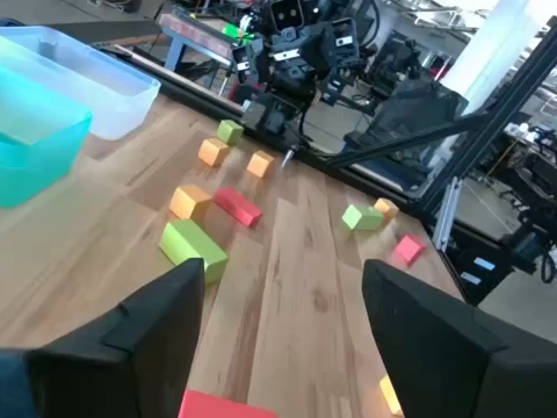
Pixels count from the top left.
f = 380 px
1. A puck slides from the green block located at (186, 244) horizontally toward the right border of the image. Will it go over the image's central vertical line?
yes
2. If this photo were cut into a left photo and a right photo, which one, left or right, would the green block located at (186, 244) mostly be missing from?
right
